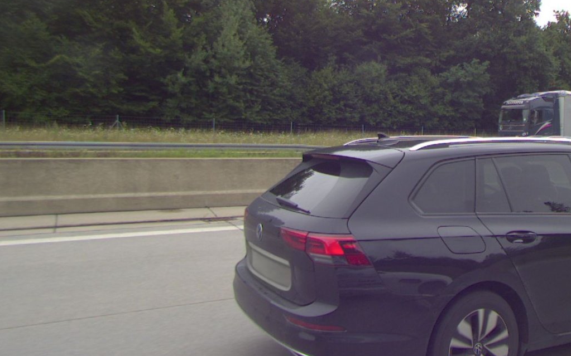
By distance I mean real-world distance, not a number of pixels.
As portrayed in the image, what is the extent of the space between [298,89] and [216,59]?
851 cm

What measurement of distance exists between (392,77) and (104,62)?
85.0 ft

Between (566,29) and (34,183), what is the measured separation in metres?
69.1

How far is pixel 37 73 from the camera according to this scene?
137ft

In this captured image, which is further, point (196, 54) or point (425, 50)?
point (425, 50)

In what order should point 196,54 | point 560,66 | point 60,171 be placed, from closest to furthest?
point 60,171 → point 196,54 → point 560,66

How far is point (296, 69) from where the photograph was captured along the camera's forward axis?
4979cm

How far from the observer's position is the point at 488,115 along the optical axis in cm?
5645

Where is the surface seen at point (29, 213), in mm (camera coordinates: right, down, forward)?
(-4083, 522, 9981)

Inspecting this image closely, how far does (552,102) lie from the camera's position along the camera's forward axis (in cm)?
2863

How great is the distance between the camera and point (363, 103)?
52.2 meters

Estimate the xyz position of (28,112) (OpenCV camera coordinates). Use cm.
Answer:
(-1809, -461, 4332)

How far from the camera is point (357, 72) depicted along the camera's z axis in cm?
5252

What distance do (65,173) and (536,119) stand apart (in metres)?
25.7

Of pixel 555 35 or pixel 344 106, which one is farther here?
pixel 555 35

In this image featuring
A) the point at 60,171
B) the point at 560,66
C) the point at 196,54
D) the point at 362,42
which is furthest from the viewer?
the point at 560,66

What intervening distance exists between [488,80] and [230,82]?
92.0 feet

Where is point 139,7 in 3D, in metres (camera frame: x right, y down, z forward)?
(-11.08, -12.77, 44.62)

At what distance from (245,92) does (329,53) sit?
11869 mm

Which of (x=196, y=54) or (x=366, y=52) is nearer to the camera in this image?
(x=196, y=54)

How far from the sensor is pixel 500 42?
53777 mm

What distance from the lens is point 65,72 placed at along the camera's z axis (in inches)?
1801

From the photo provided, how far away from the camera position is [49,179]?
33.5 feet
